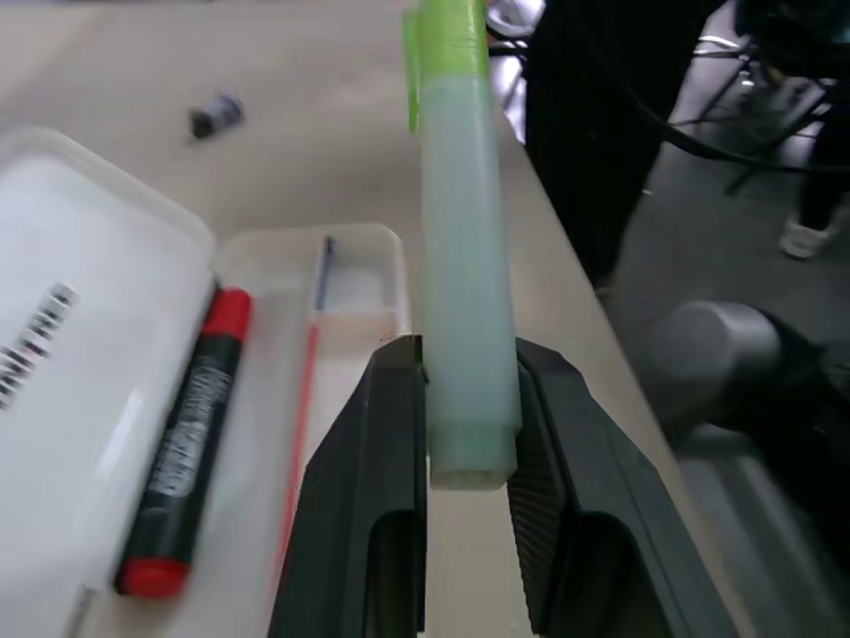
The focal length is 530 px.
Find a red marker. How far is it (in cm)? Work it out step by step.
Pixel: (161, 545)
Edges: (162, 436), (215, 450)
Span in the image = sqrt((215 - 162)^2 + (450 - 436)^2) = 55 px
Physical span ≈ 1.7 cm
Depth = focal length * physical span / span in the image = 530 * 1.7 / 55 = 16.4 cm
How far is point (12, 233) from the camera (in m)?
0.16
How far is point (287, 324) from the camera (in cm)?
23.0
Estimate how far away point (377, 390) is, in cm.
7.4
